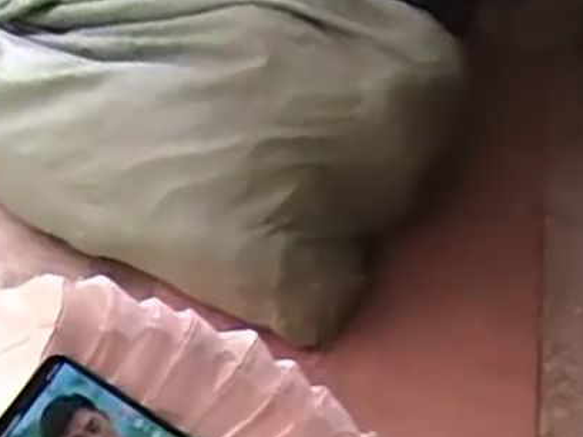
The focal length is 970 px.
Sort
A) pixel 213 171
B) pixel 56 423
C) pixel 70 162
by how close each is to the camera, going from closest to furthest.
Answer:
pixel 56 423, pixel 213 171, pixel 70 162

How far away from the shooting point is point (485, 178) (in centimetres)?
143.9

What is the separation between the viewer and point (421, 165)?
52.93 inches

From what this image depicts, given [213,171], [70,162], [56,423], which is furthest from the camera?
[70,162]

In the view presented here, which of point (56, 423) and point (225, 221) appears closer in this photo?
point (56, 423)

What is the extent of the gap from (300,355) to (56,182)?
1.313 ft

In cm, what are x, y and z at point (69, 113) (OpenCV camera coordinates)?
(-29.4, -14.0, 127.1)

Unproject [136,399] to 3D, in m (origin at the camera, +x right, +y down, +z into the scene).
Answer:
(-0.099, 0.116, 0.614)

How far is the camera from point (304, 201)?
49.23 inches

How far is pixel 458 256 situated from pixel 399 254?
3.89 inches

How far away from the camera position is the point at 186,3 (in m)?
1.308

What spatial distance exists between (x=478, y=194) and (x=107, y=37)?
22.44 inches

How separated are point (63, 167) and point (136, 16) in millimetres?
240

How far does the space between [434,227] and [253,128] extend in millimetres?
316

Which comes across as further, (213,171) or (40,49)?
(40,49)

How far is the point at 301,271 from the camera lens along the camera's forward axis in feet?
4.000

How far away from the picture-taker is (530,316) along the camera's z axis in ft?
4.481

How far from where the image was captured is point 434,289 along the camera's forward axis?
1.331 m

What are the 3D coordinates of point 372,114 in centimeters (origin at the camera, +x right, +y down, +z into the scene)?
(9.8, -12.8, 122.5)

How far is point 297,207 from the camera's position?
124.8 cm

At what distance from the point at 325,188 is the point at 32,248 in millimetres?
456

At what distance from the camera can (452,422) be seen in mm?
1212

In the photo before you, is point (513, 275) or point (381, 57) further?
point (513, 275)
